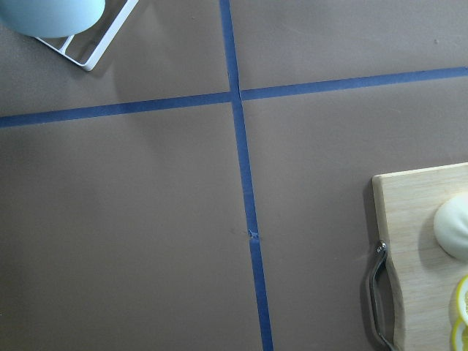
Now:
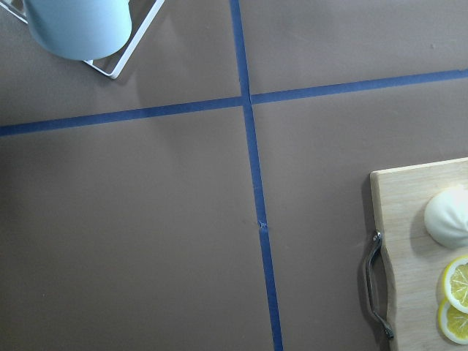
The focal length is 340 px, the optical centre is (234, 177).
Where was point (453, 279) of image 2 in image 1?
[466, 296]
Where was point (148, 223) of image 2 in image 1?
[123, 232]
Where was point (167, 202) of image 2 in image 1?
[145, 208]
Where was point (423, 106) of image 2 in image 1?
[428, 105]
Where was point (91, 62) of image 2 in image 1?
[63, 51]
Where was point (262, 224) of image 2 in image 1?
[253, 234]
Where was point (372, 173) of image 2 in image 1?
[375, 177]
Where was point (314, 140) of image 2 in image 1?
[310, 140]
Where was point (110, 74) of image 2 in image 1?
[84, 64]
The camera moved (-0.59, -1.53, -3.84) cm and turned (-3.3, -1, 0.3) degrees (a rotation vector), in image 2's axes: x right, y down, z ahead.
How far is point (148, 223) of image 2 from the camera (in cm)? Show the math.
Match in image 1: (123, 232)
Lens distortion: small
Without the rotation = (123, 232) rotated by (3.3, 1, -0.3) degrees = (131, 212)
Parallax in x = 131 - 148 = -17 px
Pixels from centre = 131 - 234 = -103 px
Depth = (focal length * move right - pixels from centre * move ahead) / parallax = (340 * (-0.59) - (-103) * (-3.84)) / (-17) = (-200.6 - 395.52) / (-17) = -596.12 / (-17) = 35.1 cm
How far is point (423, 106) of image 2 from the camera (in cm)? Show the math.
Match in image 1: (428, 105)
Lens distortion: small
Without the rotation = (428, 105) rotated by (3.3, 1, -0.3) degrees = (438, 82)
Parallax in y = 82 - 106 = -24 px
Pixels from centre = 82 - 177 = -95 px
Depth = (focal length * move down - pixels from centre * move ahead) / parallax = (340 * (-1.53) - (-95) * (-3.84)) / (-24) = (-520.2 - 364.8) / (-24) = -885 / (-24) = 36.9 cm
